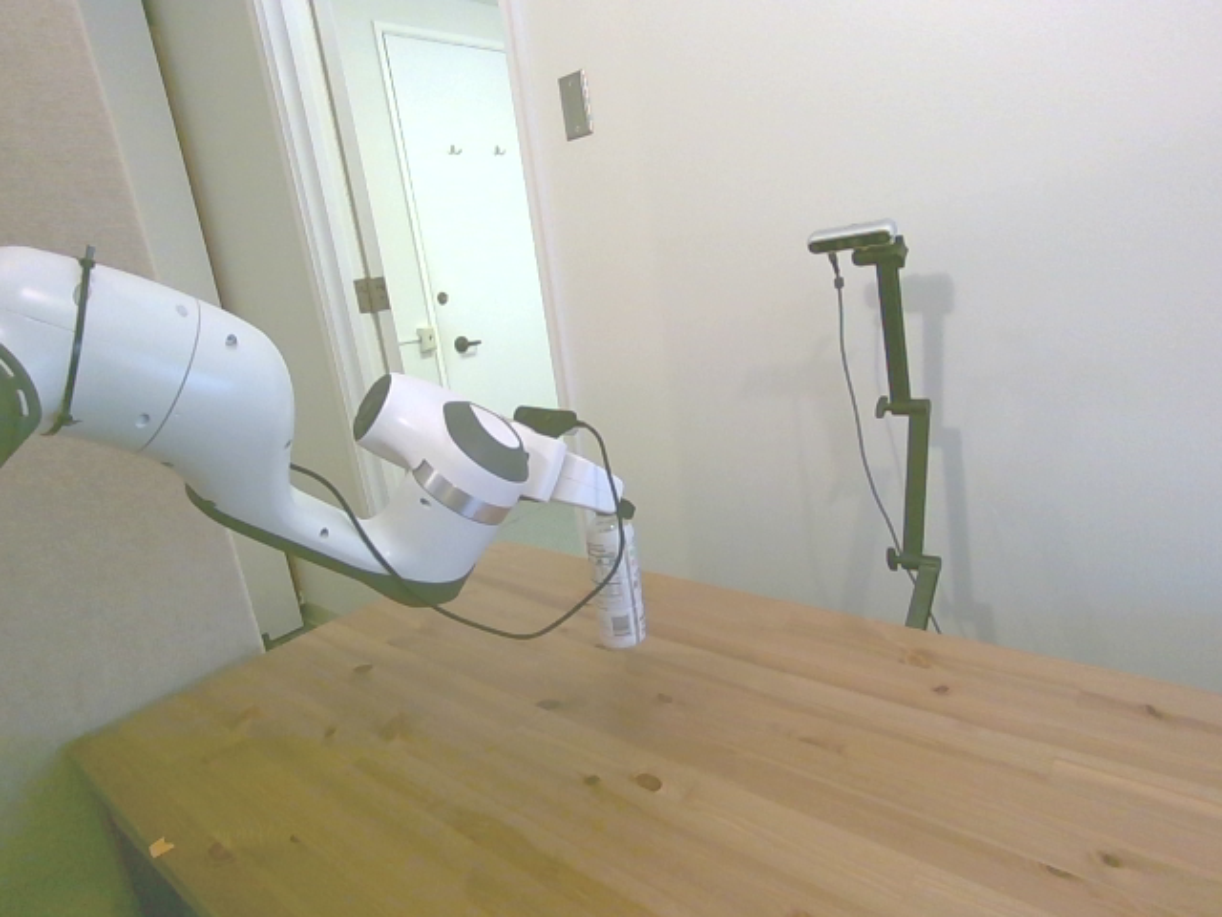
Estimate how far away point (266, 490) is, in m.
0.539
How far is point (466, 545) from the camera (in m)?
0.659
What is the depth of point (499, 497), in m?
0.652
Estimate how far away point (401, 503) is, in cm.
65.6
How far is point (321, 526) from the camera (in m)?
0.599
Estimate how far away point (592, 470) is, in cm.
76.1
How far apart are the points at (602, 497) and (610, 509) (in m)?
0.016
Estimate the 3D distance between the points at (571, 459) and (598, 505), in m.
0.055
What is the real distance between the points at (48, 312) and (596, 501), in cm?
47.4
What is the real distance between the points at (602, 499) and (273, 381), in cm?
35.4
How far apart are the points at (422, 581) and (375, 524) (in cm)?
6.7
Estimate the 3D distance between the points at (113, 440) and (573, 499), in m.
0.396
